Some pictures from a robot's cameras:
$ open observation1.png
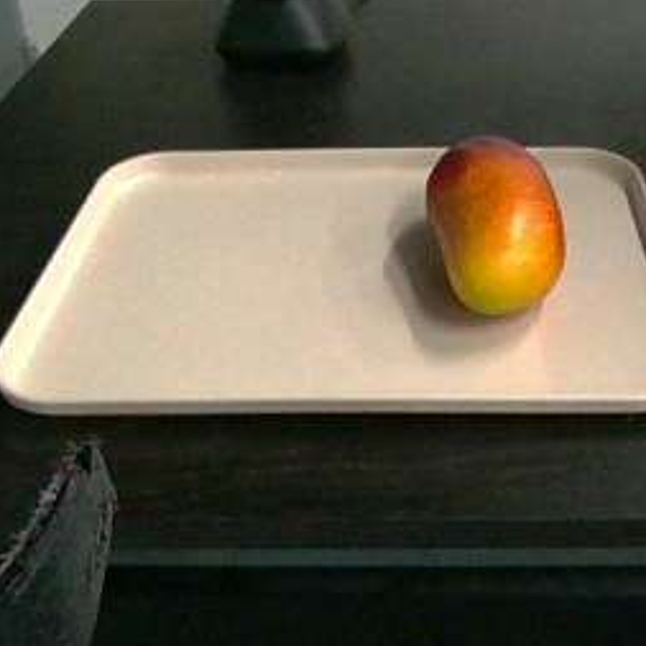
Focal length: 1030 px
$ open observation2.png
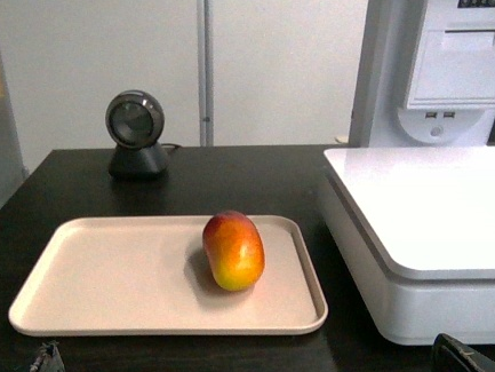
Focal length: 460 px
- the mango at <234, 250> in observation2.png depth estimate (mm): 454
